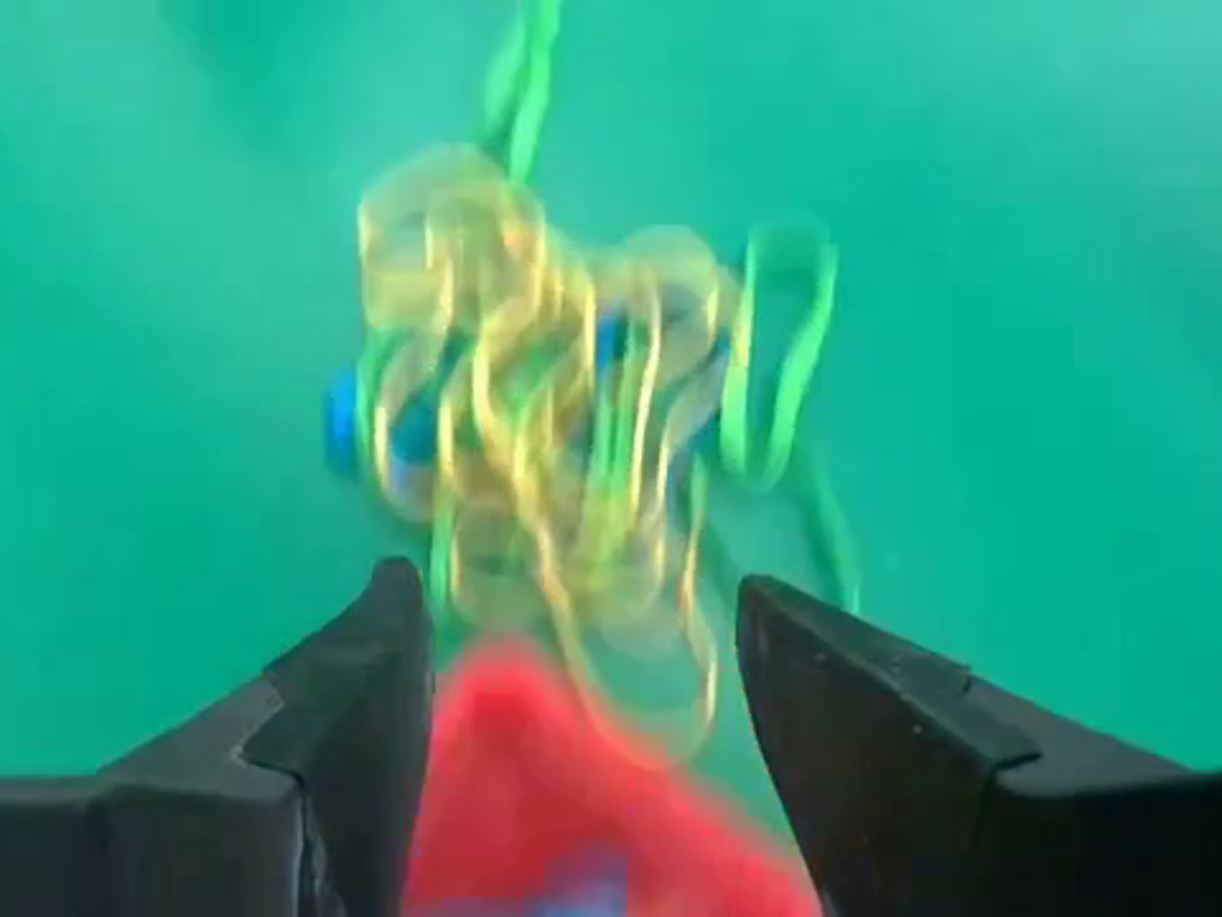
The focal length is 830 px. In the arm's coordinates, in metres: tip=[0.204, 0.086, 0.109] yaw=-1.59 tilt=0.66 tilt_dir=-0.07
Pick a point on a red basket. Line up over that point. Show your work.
Red basket: at (546, 793)
Where the gripper would land: (537, 659)
Offset right in the picture ≈ 0.003 m
Offset up in the picture ≈ -0.033 m
Picture right, in the arm's axes = (cos(yaw), sin(yaw)) = (cos(-1.59), sin(-1.59)) = (-0.019, -1.000)
Picture up, in the arm's axes = (-sin(yaw), cos(yaw)) = (1.000, -0.019)
Move = offset right × picture right + offset up × picture up = 0.003 × (-0.019, -1.000) + (-0.033) × (1.000, -0.019) = (-0.033, -0.002) m
New position = tip + move = (0.204, 0.086) + (-0.033, -0.002) = (0.171, 0.084) m
Distance to move = √((-0.033)² + (-0.002)²) = 0.033 m
Lined up to begin with (within 0.02 m)? 0.033 ≥ 0.02, so no
